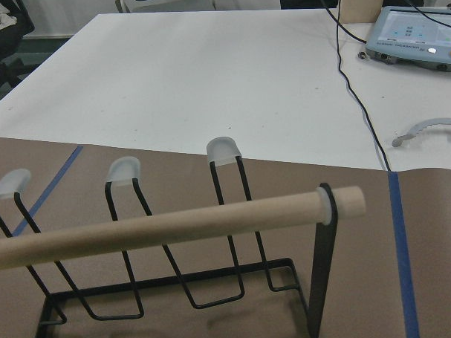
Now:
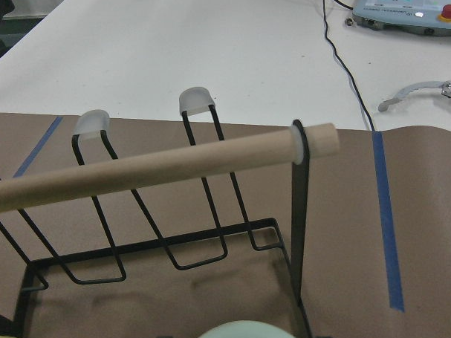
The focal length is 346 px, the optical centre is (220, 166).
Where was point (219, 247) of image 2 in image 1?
[236, 285]
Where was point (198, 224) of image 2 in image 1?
[216, 261]
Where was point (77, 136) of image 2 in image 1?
[110, 183]
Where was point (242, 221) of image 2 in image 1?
[260, 260]
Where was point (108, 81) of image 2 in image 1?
[125, 108]
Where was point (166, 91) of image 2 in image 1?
[182, 120]
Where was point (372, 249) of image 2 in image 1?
[390, 293]
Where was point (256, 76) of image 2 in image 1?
[270, 107]
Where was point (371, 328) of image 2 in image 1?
out of view
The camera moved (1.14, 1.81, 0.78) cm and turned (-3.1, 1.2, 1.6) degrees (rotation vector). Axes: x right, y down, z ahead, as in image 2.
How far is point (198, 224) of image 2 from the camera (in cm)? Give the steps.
Same point in image 1: (216, 261)
Lens distortion: small
With the camera's turn undone = (216, 261) rotated by (3.1, -1.2, -1.6) degrees = (211, 241)
Shift in y = 241 − 224 = 17 px
Pixels from centre = 241 − 166 = 75 px
Depth = (focal length × move down − pixels from centre × move ahead) ÷ shift = (346 × 1.81 − 75 × 0.78) ÷ 17 = (626.26 − 58.5) ÷ 17 = 567.76 ÷ 17 = 33.4 cm
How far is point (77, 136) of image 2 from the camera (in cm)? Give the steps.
Same point in image 1: (110, 183)
Lens distortion: small
With the camera's turn undone = (110, 183) rotated by (3.1, -1.2, -1.6) degrees = (102, 168)
Shift in y = 168 − 136 = 32 px
Pixels from centre = 168 − 166 = 2 px
Depth = (focal length × move down − pixels from centre × move ahead) ÷ shift = (346 × 1.81 − 2 × 0.78) ÷ 32 = (626.26 − 1.56) ÷ 32 = 624.7 ÷ 32 = 19.5 cm
